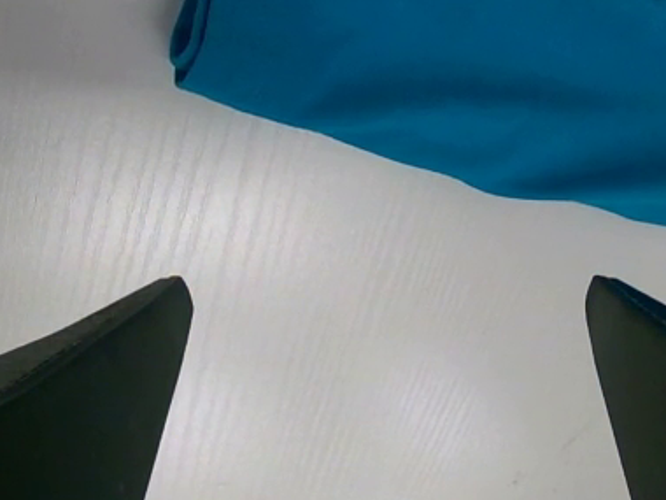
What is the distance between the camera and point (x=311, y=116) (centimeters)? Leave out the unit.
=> 20.2
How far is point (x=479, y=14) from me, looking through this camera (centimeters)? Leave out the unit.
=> 20.4
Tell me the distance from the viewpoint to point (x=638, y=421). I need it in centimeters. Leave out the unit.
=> 11.7
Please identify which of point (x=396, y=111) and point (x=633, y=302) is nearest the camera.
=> point (x=633, y=302)
